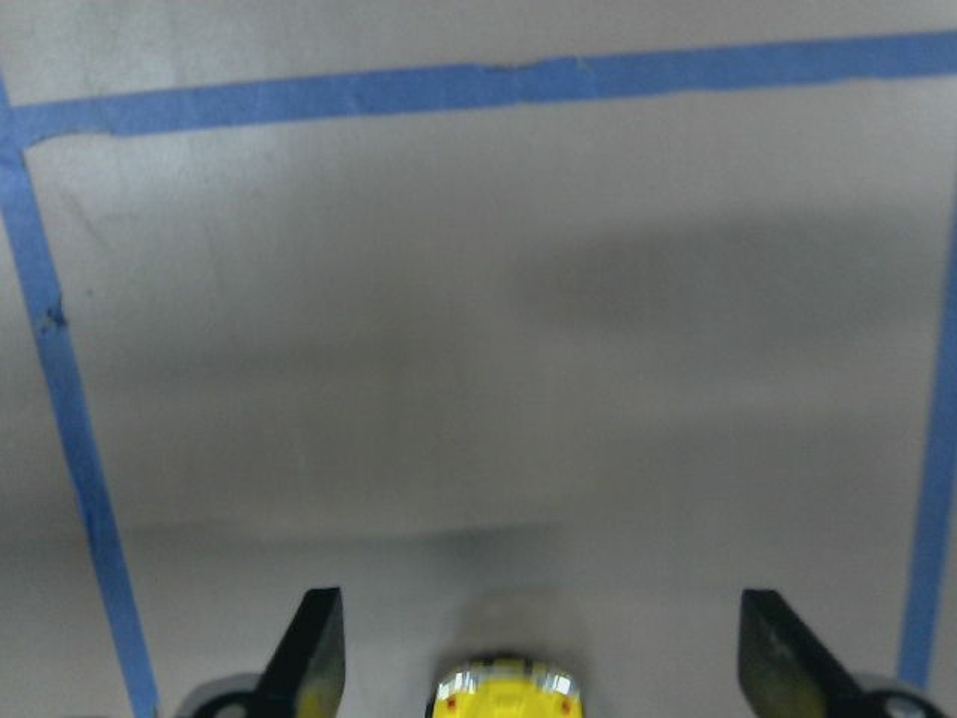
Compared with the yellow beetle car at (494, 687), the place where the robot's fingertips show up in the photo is higher.
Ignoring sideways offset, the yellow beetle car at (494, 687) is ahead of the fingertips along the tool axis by 47 millimeters.
